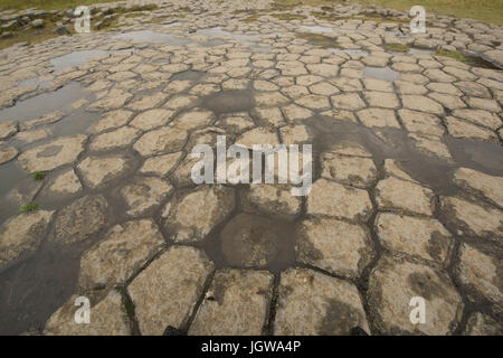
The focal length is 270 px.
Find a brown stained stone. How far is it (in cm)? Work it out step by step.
Pixel: (316, 305)
Endpoints: (278, 299), (364, 313)
Span in the image = √((364 − 278)² + (313 − 299)²) = 87 px
Actual span ≈ 38.0 cm
Distance = focal length × actual span / span in the image = 270 × 38.0 / 87 = 117.9 cm
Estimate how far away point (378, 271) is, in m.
1.257
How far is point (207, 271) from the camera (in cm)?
127.6
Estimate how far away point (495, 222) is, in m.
1.429
